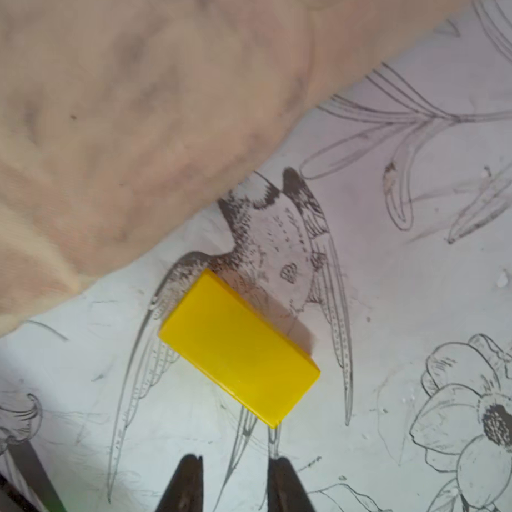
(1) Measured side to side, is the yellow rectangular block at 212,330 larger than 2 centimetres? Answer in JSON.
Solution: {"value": true}
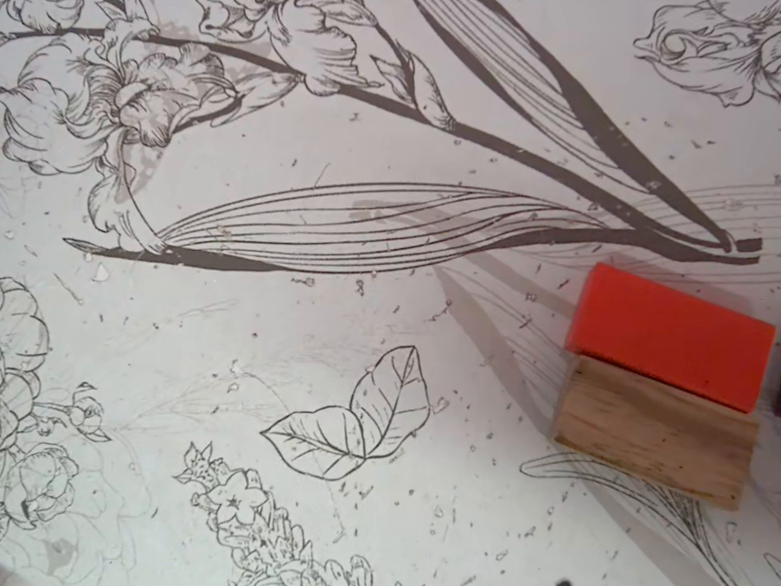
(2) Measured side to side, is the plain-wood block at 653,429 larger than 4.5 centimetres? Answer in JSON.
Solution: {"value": false}
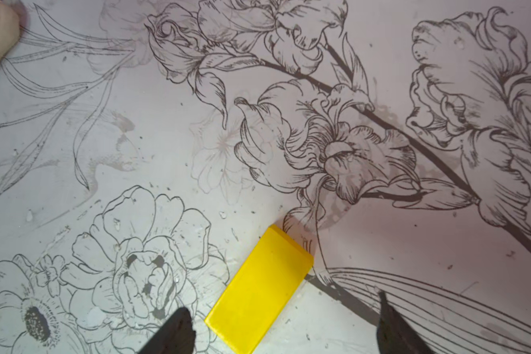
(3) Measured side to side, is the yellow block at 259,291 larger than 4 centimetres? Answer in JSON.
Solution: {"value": false}
